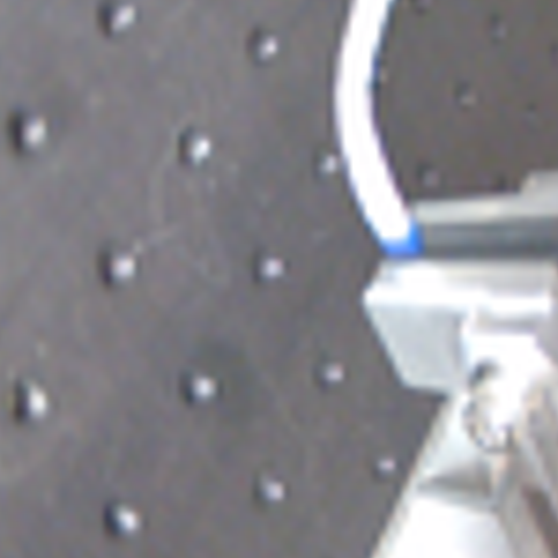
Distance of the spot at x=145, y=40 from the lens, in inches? Around 5.7 in.
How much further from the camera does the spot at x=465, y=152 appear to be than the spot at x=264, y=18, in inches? Estimated 1.7 in.
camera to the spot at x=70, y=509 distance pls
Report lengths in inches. It's about 5.2 in away.
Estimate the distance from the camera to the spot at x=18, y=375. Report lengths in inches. The depth is 5.0 in.
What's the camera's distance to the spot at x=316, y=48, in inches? The spot at x=316, y=48 sits about 6.8 in away.
